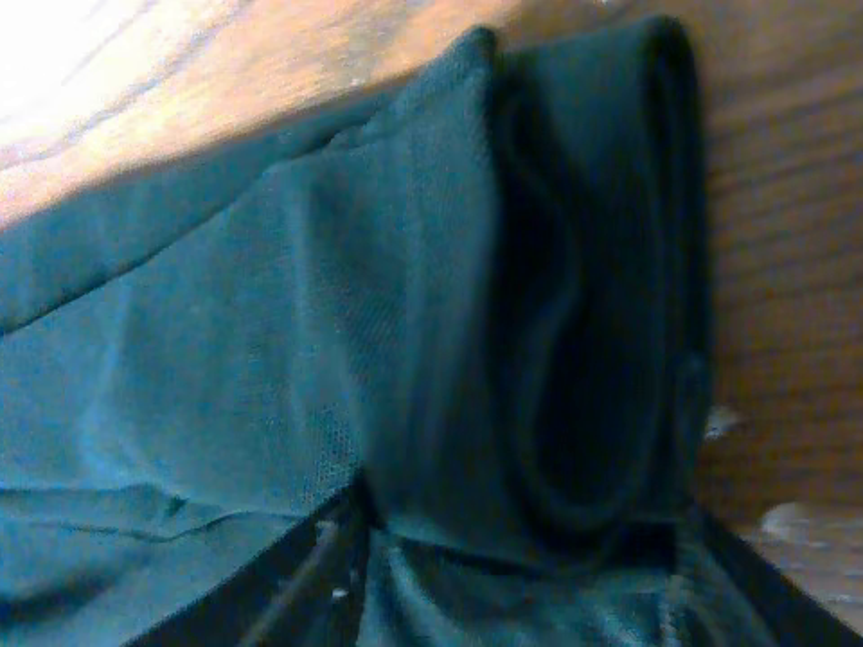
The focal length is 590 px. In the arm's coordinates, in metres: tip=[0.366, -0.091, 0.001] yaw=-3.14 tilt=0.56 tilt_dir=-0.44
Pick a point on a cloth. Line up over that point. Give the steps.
Cloth: pixel (374, 306)
Spot straight below the gripper: (514, 534)
Gap right in the image ≈ -0.029 m
Gap up in the image ≈ 0.035 m
Image right, in the arm's axes = (cos(yaw), sin(yaw)) = (cos(-3.14), sin(-3.14)) = (-1.000, -0.002)
Image up, in the arm's axes = (-sin(yaw), cos(yaw)) = (0.002, -1.000)
Move = gap right * image right + gap up * image up = -0.029 * (-1.000, -0.002) + 0.035 * (0.002, -1.000) = (0.029, -0.035) m
New position = tip + move = (0.366, -0.091) + (0.029, -0.035) = (0.395, -0.126) m
Distance to move = sqrt(0.029^2 + (-0.035)^2) = 0.045 m
Already lined up (within 0.02 m)? 0.045 >= 0.02, so no
